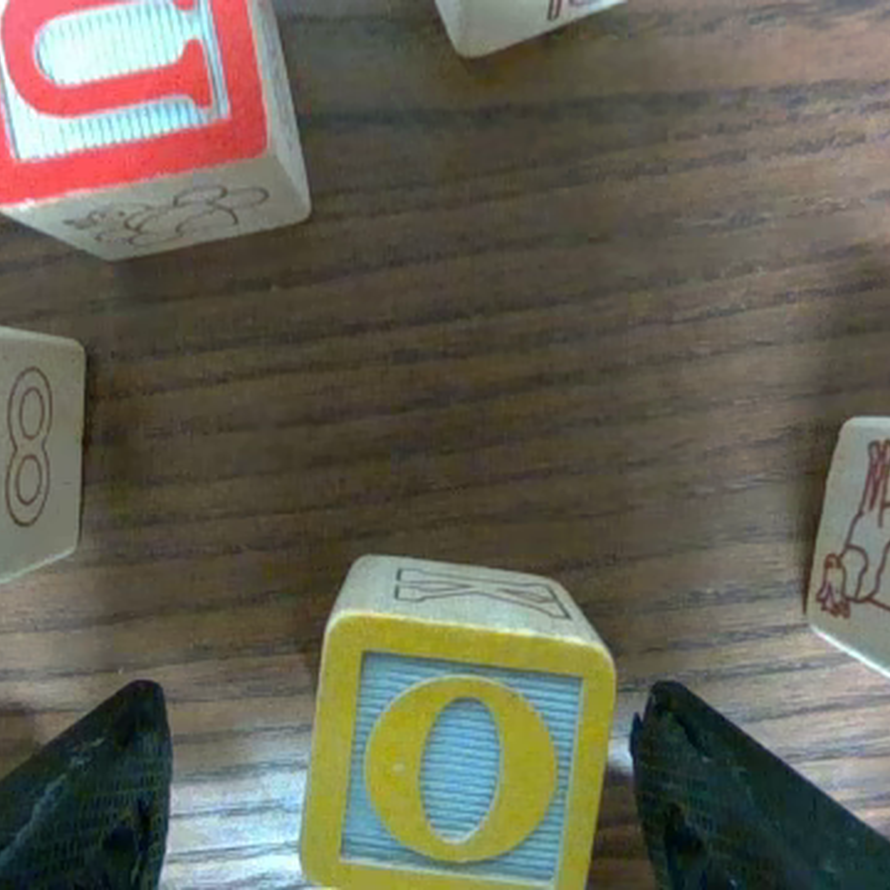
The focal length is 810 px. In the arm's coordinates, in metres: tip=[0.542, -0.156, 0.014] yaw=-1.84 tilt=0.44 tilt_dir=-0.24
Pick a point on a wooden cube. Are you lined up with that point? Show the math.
Wooden cube: at (466, 666)
Going straight down, the gripper lands at: (388, 730)
Gap right in the picture ≈ 0.007 m
Gap up in the picture ≈ 0.011 m
Picture right, in the arm's axes = (cos(yaw), sin(yaw)) = (cos(-1.84), sin(-1.84)) = (-0.266, -0.964)
Picture up, in the arm's axes = (-sin(yaw), cos(yaw)) = (0.964, -0.266)
Move = gap right × picture right + gap up × picture up = 0.007 × (-0.266, -0.964) + 0.011 × (0.964, -0.266) = (0.009, -0.010) m
Target = tip + move = (0.542, -0.156) + (0.009, -0.010) = (0.551, -0.166) m
Distance to move = √(0.009² + (-0.010)²) = 0.013 m
Lined up (within 0.02 m)? 0.013 < 0.02, so yes
